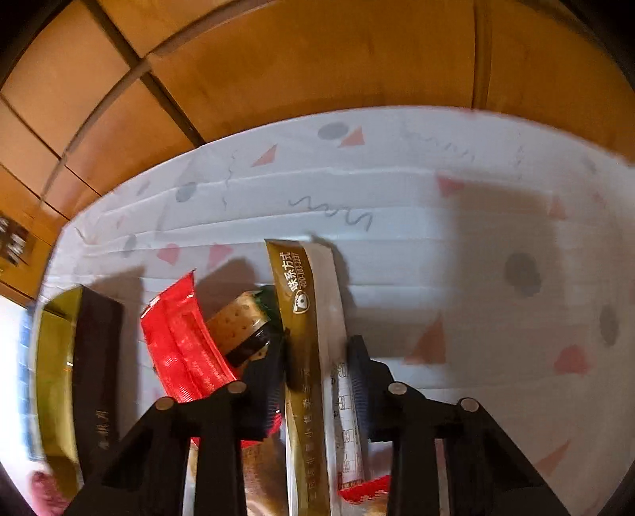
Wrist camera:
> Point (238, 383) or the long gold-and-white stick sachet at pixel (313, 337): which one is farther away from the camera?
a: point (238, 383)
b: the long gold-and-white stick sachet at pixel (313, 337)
b
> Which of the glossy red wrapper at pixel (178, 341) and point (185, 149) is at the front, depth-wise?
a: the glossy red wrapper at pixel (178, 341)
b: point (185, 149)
a
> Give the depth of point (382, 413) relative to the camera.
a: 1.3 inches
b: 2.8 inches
b
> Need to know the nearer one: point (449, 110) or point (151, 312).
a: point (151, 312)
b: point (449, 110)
a
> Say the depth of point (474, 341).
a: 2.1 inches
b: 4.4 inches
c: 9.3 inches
b
